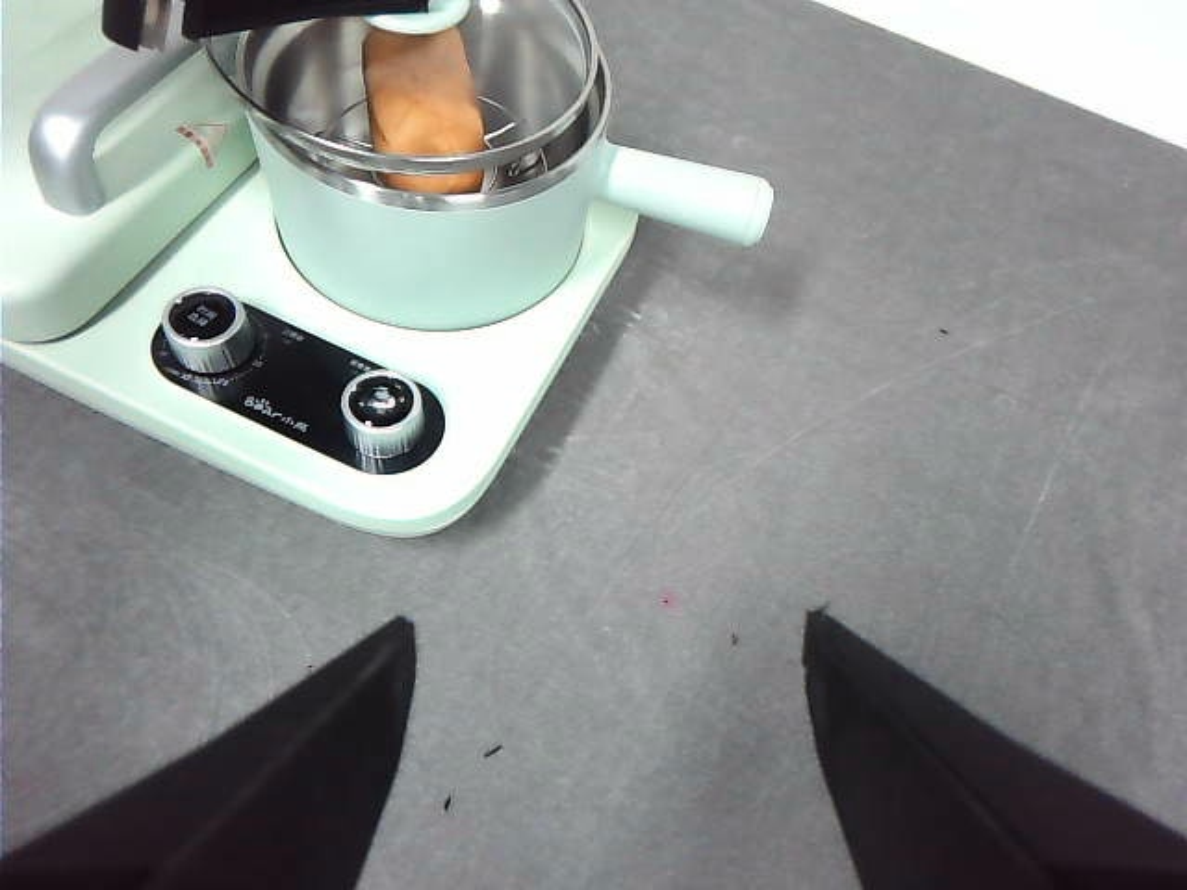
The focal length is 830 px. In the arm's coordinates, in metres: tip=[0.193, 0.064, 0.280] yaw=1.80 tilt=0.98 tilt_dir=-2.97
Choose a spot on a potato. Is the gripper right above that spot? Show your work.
Potato: pixel (421, 106)
Going straight down, the gripper lands at: (538, 882)
Offset right in the picture ~ -0.073 m
Offset up in the picture ~ 0.274 m
Picture right, in the arm's axes = (cos(yaw), sin(yaw)) = (cos(1.80), sin(1.80)) = (-0.227, 0.974)
Picture up, in the arm's axes = (-sin(yaw), cos(yaw)) = (-0.974, -0.227)
Move = offset right * picture right + offset up * picture up = -0.073 * (-0.227, 0.974) + 0.274 * (-0.974, -0.227) = (-0.250, -0.133) m
Target = tip + move = (0.193, 0.064) + (-0.250, -0.133) = (-0.057, -0.069) m
Length of the move = sqrt((-0.250)**2 + (-0.133)**2) = 0.283 m
Lined up (within 0.02 m)? 0.283 >= 0.02, so no
